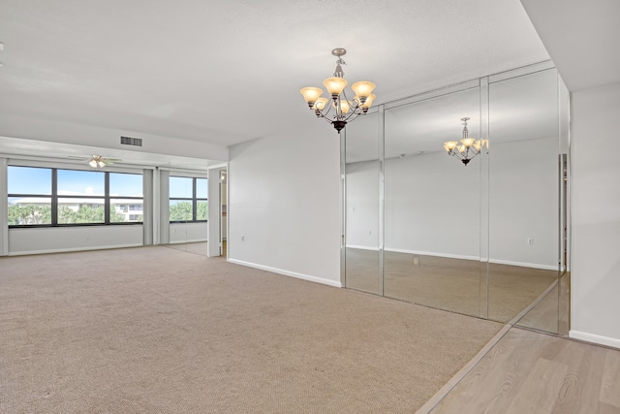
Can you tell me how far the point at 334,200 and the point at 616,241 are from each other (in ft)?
11.0

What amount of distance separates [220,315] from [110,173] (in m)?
7.77

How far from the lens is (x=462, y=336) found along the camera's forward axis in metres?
3.24

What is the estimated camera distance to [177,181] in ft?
32.8

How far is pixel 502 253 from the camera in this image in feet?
12.1

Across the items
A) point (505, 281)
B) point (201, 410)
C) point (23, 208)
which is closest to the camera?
point (201, 410)

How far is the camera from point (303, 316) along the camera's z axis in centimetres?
384

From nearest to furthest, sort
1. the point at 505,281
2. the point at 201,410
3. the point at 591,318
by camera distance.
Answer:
the point at 201,410 → the point at 591,318 → the point at 505,281

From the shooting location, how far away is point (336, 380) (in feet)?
8.00

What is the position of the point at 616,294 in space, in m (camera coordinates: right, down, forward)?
(2.69, 0.77, 2.94)

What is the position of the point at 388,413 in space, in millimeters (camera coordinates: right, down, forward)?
(484, 1264, 2047)

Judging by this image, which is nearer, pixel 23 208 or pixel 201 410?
pixel 201 410

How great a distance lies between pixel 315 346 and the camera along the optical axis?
3.02 metres

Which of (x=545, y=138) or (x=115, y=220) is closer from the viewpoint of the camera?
(x=545, y=138)

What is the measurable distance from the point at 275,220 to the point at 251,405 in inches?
174

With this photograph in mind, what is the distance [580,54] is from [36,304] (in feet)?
20.3

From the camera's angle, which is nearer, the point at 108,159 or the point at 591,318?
the point at 591,318

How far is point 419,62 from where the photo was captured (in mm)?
3330

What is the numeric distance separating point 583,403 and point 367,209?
316 cm

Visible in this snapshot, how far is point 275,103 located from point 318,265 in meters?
2.66

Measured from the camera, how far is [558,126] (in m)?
3.29

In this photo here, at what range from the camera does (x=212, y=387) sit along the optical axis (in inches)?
92.0

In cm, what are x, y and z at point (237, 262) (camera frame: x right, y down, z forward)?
(-158, 121, 732)
